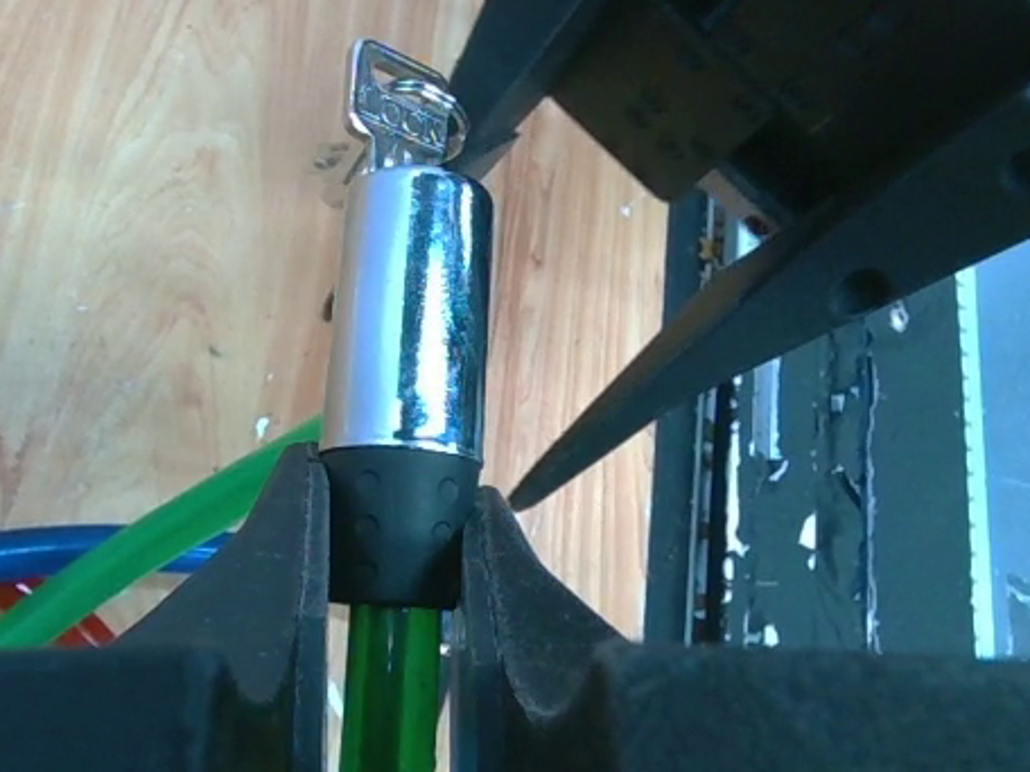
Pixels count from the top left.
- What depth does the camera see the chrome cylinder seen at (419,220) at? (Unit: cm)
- 12.8 cm, roughly.
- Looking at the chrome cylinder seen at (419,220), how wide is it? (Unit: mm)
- 20 mm, roughly.
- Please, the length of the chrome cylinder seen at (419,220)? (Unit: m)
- My estimate is 0.038 m.
